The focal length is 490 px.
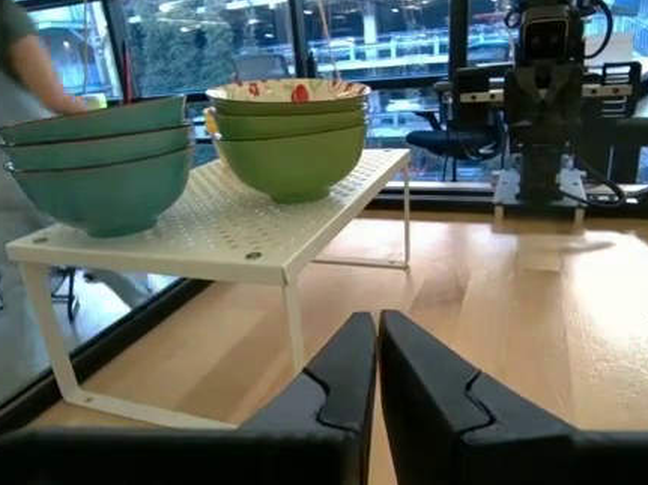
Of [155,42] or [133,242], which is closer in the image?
[133,242]

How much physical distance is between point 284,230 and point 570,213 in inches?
20.85

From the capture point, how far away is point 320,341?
45.4cm

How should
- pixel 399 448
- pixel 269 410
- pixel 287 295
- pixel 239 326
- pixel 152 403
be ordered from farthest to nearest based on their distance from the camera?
pixel 239 326 → pixel 152 403 → pixel 287 295 → pixel 399 448 → pixel 269 410

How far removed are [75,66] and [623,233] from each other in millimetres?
4168

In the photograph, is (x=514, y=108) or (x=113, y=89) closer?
(x=514, y=108)

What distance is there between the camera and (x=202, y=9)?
337.9 centimetres

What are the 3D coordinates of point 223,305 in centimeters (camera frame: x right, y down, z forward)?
(-11.4, 7.1, 55.0)

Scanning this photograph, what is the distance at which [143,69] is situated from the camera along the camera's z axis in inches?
143.81

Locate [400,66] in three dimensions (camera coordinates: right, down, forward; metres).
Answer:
(0.476, -1.092, 3.030)

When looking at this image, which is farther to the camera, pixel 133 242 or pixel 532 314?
pixel 532 314

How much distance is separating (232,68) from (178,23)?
0.513 meters

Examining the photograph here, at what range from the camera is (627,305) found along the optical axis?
1.531 feet

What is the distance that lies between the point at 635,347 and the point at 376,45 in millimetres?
2961

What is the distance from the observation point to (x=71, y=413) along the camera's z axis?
0.389m

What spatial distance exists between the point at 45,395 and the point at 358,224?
0.506 metres

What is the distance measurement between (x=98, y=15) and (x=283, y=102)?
4031 millimetres

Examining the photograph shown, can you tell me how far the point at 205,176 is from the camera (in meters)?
0.501

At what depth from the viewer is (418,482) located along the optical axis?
0.240 ft

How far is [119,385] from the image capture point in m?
0.423

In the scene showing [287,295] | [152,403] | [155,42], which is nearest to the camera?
[287,295]

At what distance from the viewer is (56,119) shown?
0.274 m

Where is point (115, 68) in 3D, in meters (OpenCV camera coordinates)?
(-1.580, -1.317, 3.707)
